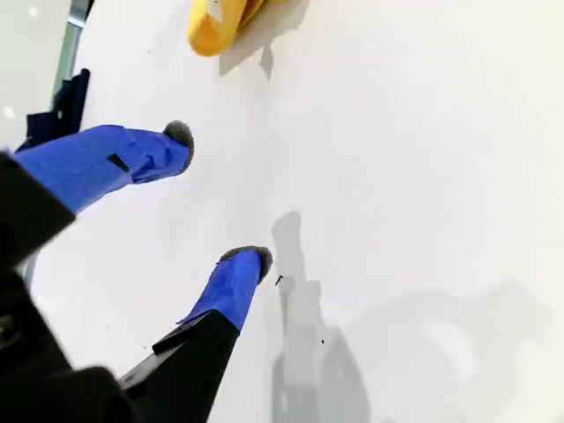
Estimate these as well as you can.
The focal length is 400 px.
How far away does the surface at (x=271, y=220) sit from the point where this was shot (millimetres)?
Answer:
It's roughly 203 mm from the lens.
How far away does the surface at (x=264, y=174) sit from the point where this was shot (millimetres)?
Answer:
It's roughly 214 mm from the lens.
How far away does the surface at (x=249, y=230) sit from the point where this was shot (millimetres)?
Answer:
It's roughly 214 mm from the lens.
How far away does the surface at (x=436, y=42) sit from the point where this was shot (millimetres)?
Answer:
It's roughly 152 mm from the lens.
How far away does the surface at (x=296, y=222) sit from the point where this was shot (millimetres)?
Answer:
It's roughly 189 mm from the lens.
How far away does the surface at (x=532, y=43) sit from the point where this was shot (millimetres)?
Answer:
It's roughly 126 mm from the lens.
